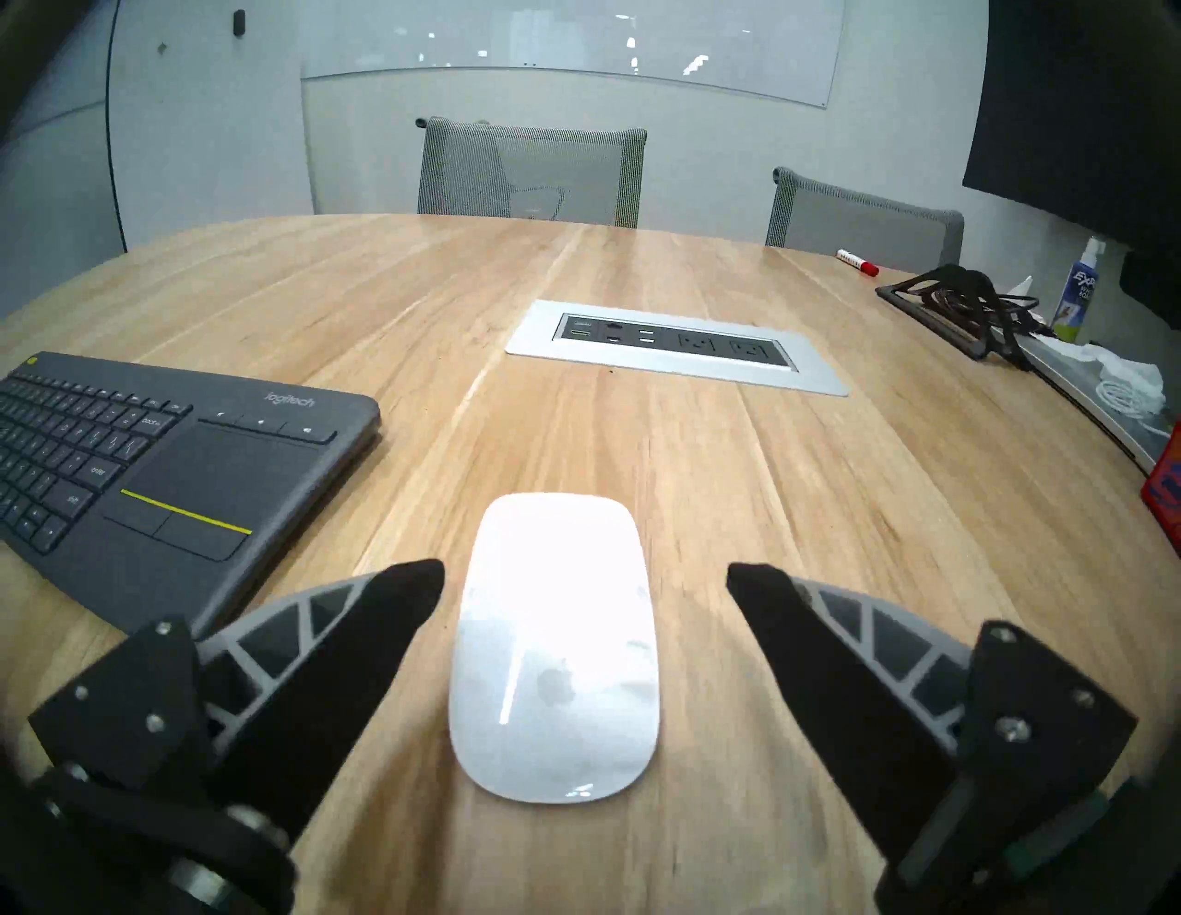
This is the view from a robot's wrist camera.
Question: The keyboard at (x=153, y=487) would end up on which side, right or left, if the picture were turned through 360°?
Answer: left

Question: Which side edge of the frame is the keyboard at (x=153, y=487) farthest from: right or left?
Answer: right

